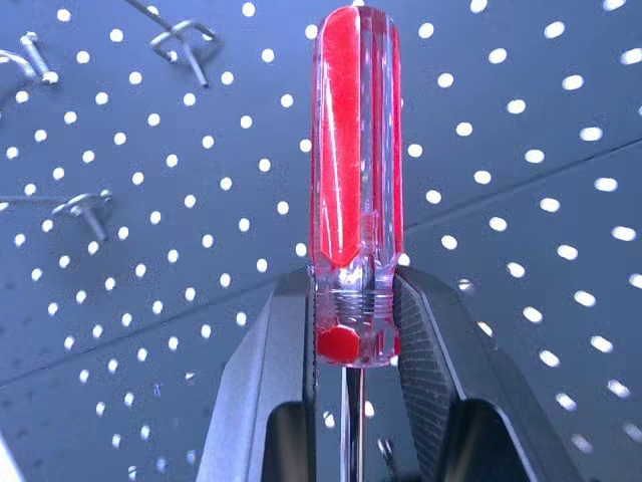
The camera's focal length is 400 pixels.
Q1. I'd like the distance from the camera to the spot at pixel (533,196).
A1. 166mm

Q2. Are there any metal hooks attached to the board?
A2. Yes, there are metal hooks on the left side of the board.

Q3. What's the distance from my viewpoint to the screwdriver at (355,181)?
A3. 95mm

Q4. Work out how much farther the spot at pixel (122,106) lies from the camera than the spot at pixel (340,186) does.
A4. 112mm

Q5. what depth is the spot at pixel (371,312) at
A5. 94mm

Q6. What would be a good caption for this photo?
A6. A gripper holds a red and clear screwdriver in front of a pegboard.

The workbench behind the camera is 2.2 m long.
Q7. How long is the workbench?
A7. 2.2 m

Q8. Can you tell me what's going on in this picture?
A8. Two dark gripper jaws are clasping a screwdriver by its translucent handle, with a dark perforated board and a few metal hooks behind it.

